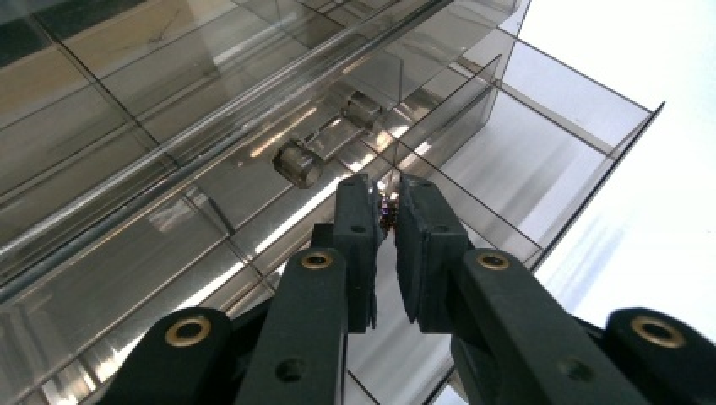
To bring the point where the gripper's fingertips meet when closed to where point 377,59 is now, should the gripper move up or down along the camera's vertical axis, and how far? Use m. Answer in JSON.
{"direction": "up", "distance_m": 0.048}

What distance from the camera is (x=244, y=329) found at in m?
0.066

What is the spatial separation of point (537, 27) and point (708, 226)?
170 millimetres

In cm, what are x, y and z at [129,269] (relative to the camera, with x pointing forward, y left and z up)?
(8.6, 5.4, -1.6)

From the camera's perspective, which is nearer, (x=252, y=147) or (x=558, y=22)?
(x=252, y=147)

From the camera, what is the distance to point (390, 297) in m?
0.165

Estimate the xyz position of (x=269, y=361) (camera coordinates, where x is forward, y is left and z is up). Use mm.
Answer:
(51, 12, -22)

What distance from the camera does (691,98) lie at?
223 mm

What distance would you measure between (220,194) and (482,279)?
0.064m

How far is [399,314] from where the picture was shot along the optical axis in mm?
161

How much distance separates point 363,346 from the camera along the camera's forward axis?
0.507ft

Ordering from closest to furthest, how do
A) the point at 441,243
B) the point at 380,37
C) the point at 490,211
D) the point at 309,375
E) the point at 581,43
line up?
the point at 309,375
the point at 441,243
the point at 380,37
the point at 490,211
the point at 581,43

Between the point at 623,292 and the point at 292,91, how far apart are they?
0.164 metres

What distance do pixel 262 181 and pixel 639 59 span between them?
0.902 ft

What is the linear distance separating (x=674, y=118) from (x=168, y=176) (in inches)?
10.59

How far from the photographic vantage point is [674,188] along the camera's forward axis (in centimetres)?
18.7

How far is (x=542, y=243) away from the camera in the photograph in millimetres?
172

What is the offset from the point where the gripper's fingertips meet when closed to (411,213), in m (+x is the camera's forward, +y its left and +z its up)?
(-0.023, -0.003, 0.004)

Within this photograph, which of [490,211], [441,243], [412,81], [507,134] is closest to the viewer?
[441,243]

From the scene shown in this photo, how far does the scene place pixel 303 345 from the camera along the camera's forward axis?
0.054 metres

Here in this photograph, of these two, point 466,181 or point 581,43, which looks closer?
point 466,181

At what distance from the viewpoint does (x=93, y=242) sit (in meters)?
0.069

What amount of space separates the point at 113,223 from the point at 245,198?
1.33 inches

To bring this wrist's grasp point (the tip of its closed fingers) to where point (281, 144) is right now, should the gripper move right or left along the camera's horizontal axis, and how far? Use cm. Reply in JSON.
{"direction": "left", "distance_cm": 3.0}

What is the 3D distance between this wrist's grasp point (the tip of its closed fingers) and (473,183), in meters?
0.095

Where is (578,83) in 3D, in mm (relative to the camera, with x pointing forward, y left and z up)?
(181, -111, 59)
